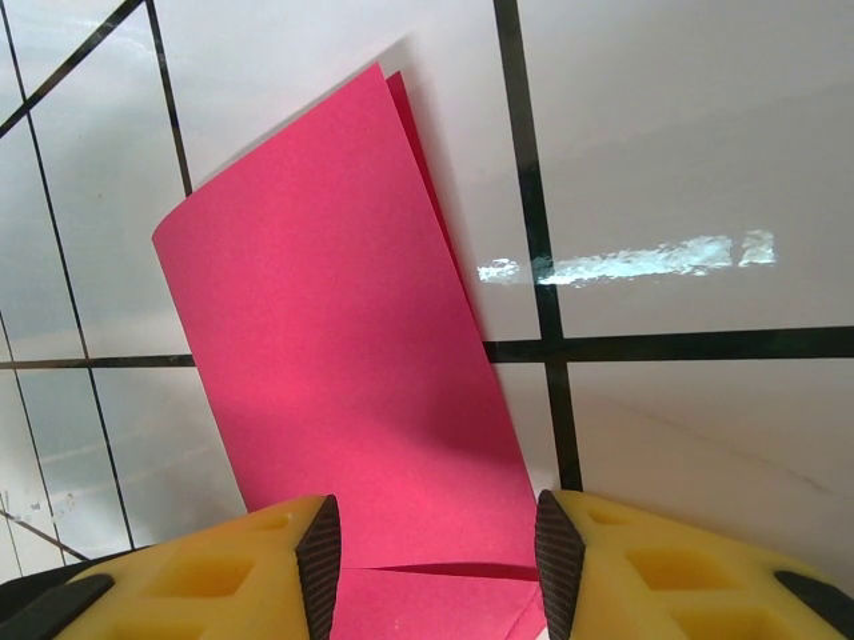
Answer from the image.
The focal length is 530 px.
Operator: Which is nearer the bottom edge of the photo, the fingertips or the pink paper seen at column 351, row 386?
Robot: the fingertips
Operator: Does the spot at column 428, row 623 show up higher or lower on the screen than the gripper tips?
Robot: lower
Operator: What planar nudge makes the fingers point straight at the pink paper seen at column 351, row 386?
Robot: left 1.9 cm / up 0.8 cm
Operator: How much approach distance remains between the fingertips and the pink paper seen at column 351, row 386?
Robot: approx. 3.1 cm
